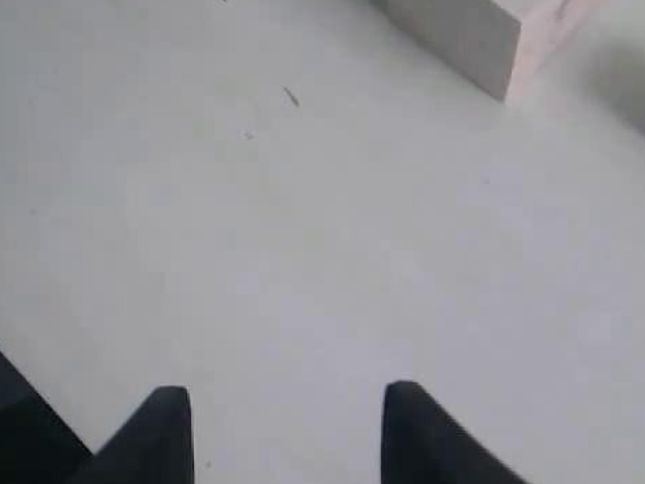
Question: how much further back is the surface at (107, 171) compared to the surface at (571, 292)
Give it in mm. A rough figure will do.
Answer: 58 mm

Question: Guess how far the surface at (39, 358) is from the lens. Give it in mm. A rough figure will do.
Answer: 373 mm

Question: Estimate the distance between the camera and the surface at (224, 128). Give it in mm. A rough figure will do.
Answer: 386 mm

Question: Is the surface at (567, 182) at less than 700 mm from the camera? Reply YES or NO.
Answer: YES

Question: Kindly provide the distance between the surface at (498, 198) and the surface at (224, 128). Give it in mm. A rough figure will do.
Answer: 155 mm

